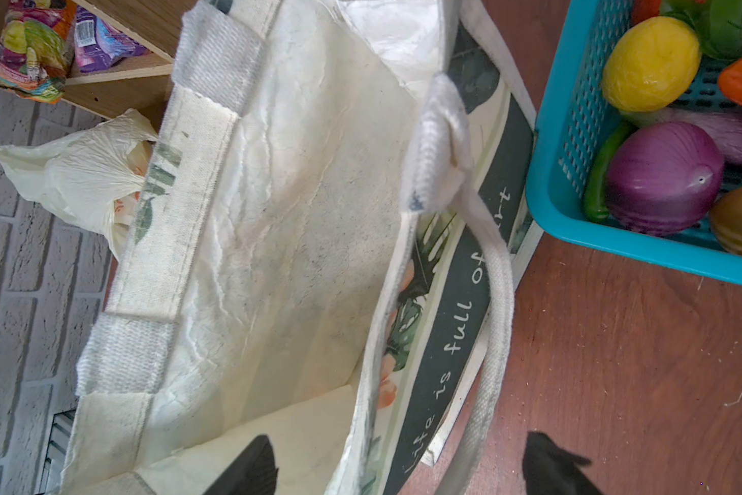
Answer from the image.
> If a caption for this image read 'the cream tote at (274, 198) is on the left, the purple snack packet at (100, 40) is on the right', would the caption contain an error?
Yes.
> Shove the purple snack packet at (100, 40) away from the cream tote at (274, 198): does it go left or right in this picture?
Left.
